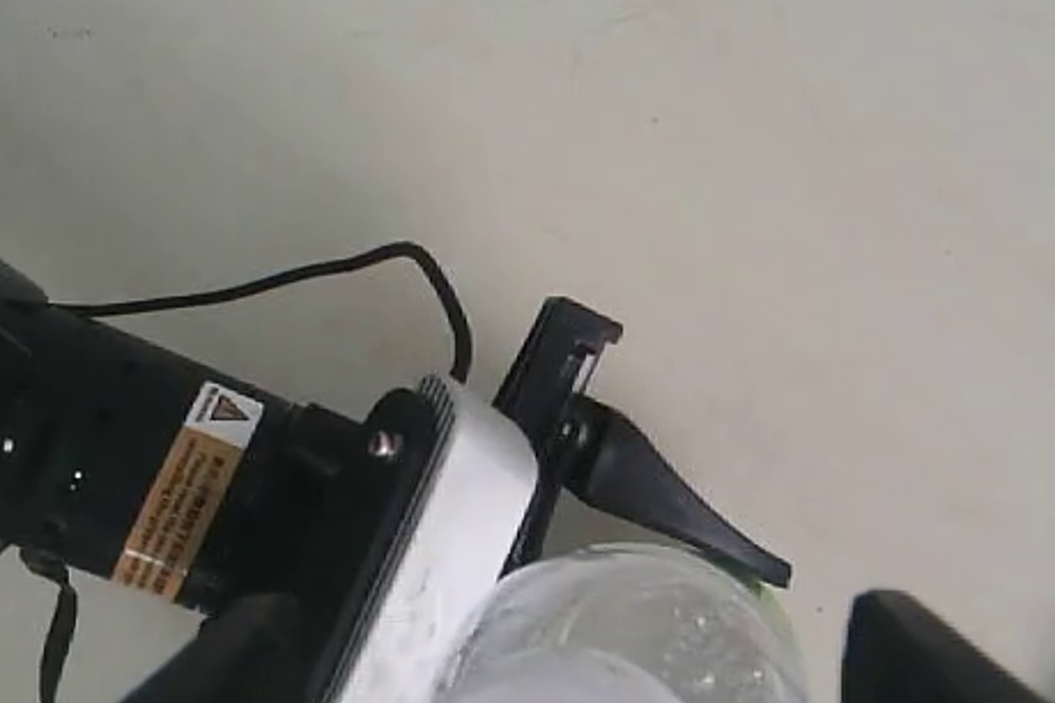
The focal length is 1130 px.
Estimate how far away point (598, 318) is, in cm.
30.0
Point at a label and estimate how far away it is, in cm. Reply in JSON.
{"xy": [187, 492], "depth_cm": 26.7}
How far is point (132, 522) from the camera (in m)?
0.266
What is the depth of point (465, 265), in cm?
39.5
